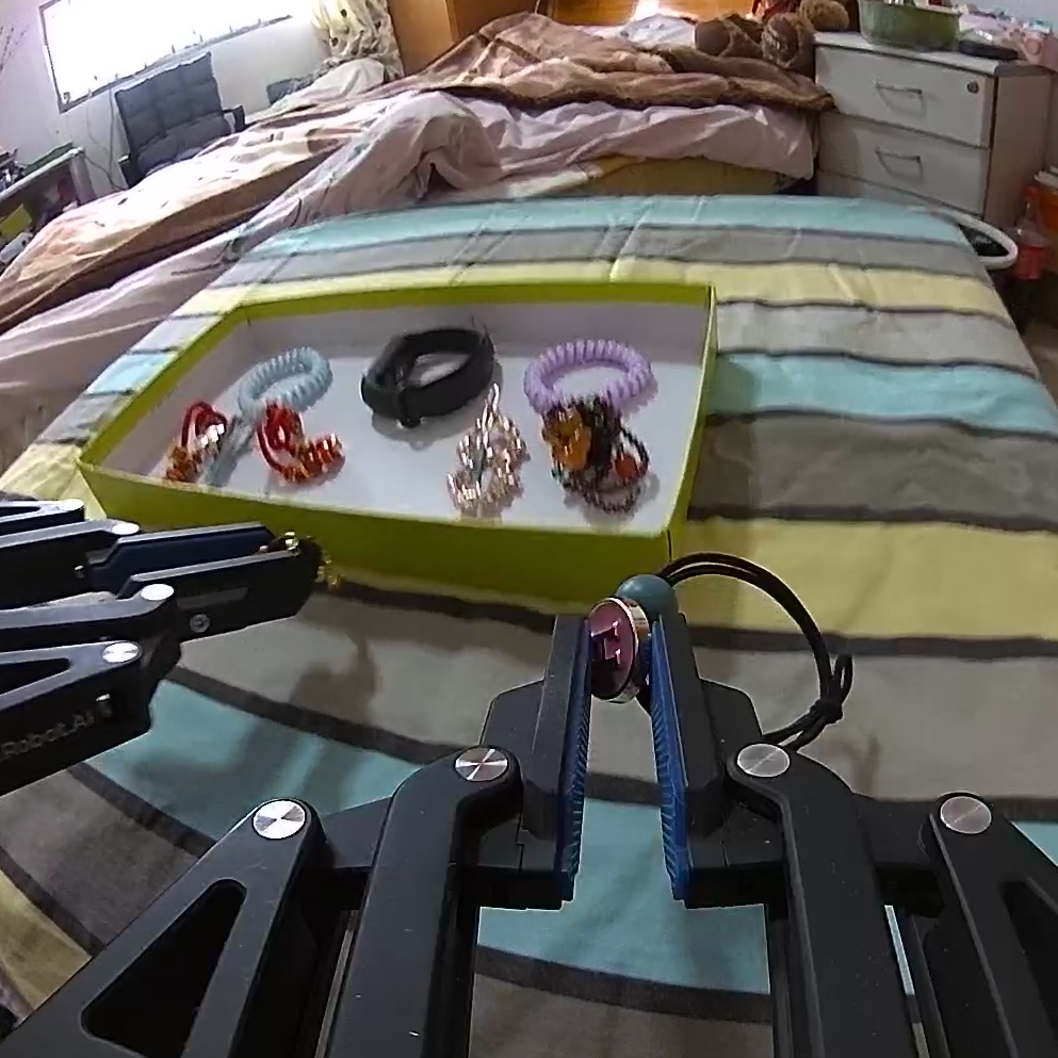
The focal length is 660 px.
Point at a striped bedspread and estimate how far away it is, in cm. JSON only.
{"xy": [886, 455], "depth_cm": 23.0}
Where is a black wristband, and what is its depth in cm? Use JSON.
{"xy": [390, 393], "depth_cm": 26.3}
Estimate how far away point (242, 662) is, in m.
0.190
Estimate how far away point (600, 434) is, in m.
0.230
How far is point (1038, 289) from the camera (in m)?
1.187
